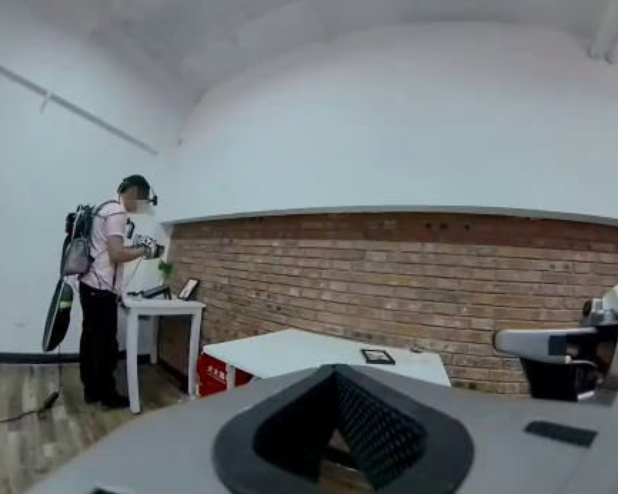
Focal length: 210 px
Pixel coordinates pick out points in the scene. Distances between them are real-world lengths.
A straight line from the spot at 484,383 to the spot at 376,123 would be 142.6 cm long.
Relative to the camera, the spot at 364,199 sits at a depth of 100.8 cm.
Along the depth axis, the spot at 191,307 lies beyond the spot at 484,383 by 79.1 cm.
